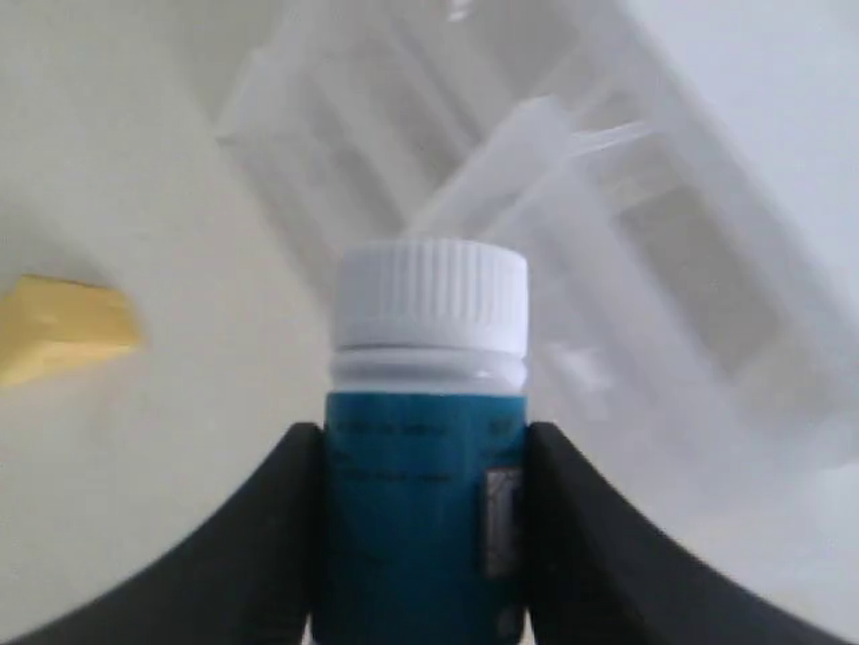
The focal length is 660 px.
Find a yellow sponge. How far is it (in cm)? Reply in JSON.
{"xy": [61, 325], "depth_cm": 32.3}
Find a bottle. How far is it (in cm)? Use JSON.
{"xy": [424, 415], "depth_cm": 9.7}
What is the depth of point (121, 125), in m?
0.416
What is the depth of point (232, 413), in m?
0.361
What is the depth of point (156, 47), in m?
0.466
